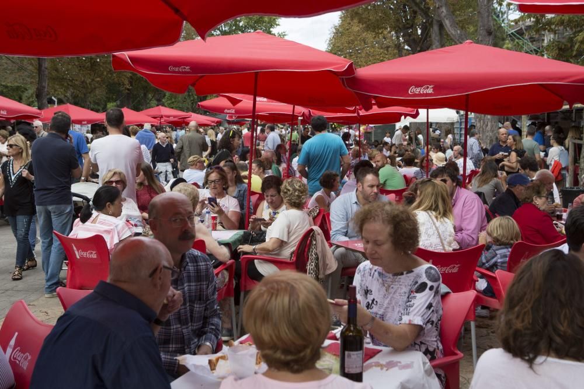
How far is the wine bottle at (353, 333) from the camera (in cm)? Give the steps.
Opposite edges: (352, 285), (351, 380)
Real span ≈ 36.5 cm
Span in the image = √((352 - 351)² + (380 - 285)²) = 95 px
Focal length ≈ 620 px
Depth = focal length × real span / span in the image = 620 × 36.5 / 95 = 238.2 cm
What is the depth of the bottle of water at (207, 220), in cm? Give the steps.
Opposite edges: (207, 209), (207, 228)
Real span ≈ 21.6 cm
Span in the image = 228 - 209 = 19 px
Depth = focal length × real span / span in the image = 620 × 21.6 / 19 = 704.8 cm
